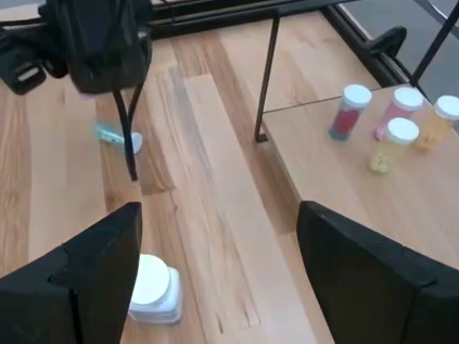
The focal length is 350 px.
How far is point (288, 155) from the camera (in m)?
0.38
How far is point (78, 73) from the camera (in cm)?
24.9
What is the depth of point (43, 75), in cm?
34.2
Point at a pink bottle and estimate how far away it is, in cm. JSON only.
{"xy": [407, 100], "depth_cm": 33.7}
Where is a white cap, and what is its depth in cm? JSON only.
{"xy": [403, 128], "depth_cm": 31.8}
